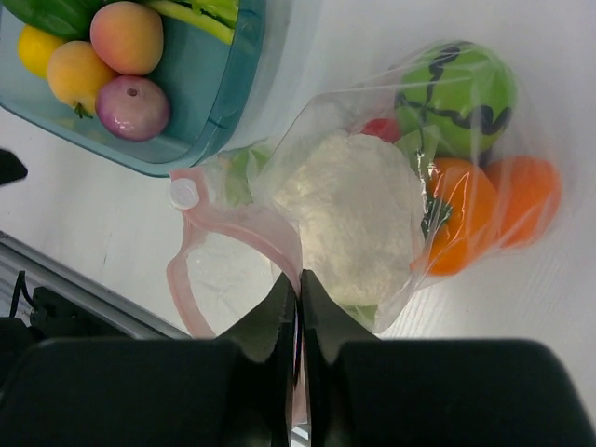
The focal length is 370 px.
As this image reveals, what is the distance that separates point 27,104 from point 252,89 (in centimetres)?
28.6

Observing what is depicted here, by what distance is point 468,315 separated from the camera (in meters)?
0.355

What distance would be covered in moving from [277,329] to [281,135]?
1.121ft

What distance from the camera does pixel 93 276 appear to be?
532 mm

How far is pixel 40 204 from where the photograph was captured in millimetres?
557

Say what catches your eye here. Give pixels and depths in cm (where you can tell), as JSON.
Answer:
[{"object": "pink zipper", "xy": [237, 219]}, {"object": "green striped ball", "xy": [455, 93], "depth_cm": 22.9}, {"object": "white cauliflower", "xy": [349, 210], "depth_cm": 19.9}]

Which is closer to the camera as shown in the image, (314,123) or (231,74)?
(231,74)

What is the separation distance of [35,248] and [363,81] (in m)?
0.557

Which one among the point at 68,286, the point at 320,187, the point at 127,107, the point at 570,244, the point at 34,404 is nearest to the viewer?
the point at 34,404

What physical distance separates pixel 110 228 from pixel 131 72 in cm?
21.7

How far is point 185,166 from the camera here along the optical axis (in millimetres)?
359

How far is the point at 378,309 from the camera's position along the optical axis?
0.200 meters

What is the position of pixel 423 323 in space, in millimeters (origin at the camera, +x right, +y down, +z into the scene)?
(124, 98, 372)

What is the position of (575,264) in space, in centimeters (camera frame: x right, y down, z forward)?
(24.2, 3.2, 31.9)

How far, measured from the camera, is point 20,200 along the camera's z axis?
0.574 m

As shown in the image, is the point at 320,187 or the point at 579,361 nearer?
the point at 320,187

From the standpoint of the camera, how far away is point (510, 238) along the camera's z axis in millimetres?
286

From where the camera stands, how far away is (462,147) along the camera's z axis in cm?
23.8
